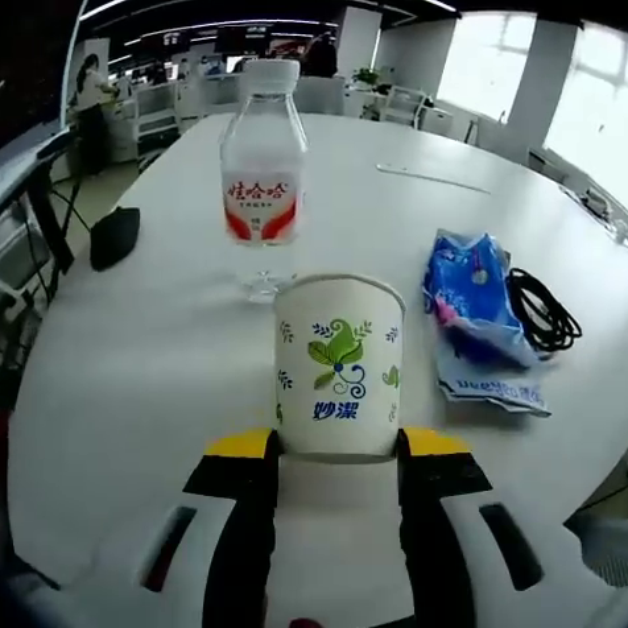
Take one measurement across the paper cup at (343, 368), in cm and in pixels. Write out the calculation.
Real size ≈ 4.8 cm
Opposite edges: (276, 368), (401, 368)
Size in pixels = 401 − 276 = 125 px
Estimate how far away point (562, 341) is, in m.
0.227
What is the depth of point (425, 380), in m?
0.192
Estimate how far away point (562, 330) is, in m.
0.234
